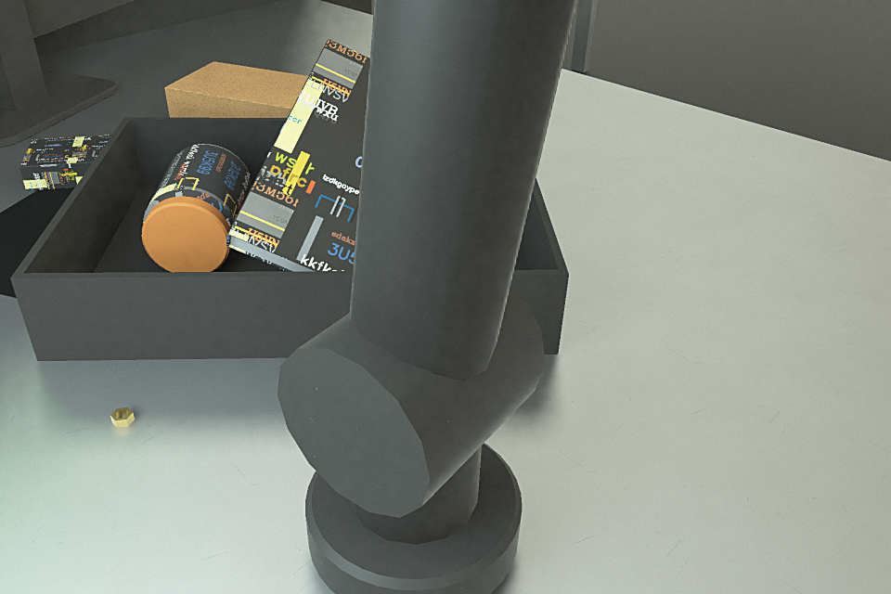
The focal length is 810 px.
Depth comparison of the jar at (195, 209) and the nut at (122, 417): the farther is the jar.
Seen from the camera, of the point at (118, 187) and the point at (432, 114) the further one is the point at (118, 187).
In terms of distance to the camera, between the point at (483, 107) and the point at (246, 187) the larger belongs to the point at (246, 187).
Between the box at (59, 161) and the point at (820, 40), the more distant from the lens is the point at (820, 40).
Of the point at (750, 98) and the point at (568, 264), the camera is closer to the point at (568, 264).
